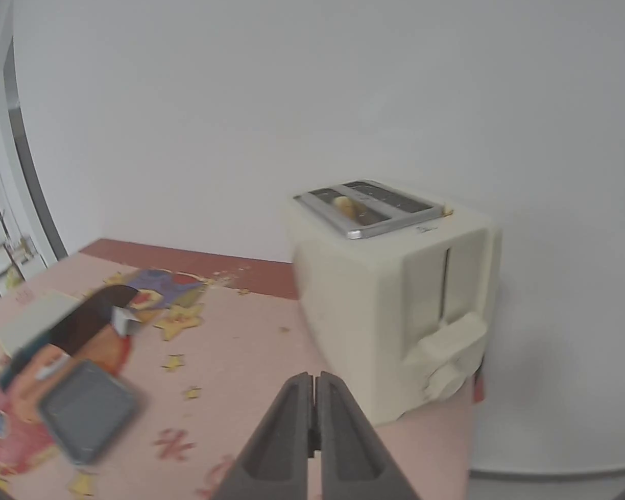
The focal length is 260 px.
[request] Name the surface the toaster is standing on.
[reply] A pinkish, patterned tabletop
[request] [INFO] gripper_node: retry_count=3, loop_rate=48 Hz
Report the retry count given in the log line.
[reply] 3 retries
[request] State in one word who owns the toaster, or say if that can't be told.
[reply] Unknown
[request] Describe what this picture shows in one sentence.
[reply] A cream-coloured two-slot toaster stands on a pink patterned table against a pale wall, with a small grey square item and a dark elongated object to the left and a dark gripper at the bottom.
[request] Estimate how far from the lens the spot at pixel x=217, y=238 is.
[reply] 539 mm.
[request] Who's farther from the camera here, the toaster located at x=390, y=292 or the bread located at x=344, y=206?
[reply] The bread is farther.
